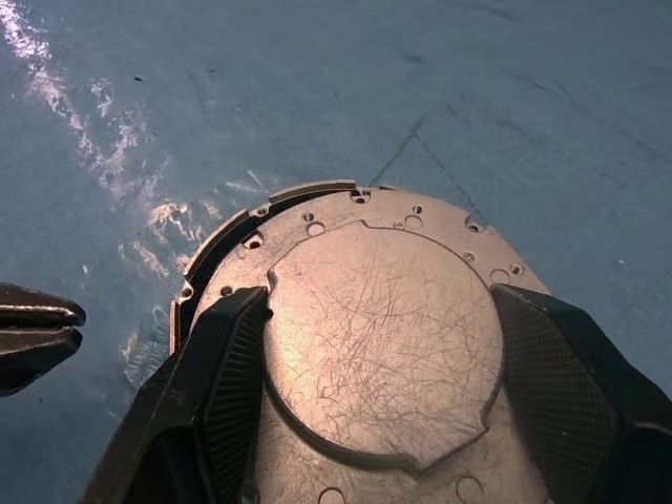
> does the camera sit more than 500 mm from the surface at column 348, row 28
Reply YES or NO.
NO
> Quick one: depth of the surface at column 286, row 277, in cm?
Approx. 10.3 cm
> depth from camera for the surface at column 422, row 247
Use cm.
Approx. 10.7 cm
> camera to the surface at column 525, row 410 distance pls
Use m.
Approx. 0.084 m
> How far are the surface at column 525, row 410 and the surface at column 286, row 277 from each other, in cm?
Approx. 6.0 cm
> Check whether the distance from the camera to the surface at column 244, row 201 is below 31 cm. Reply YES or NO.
YES
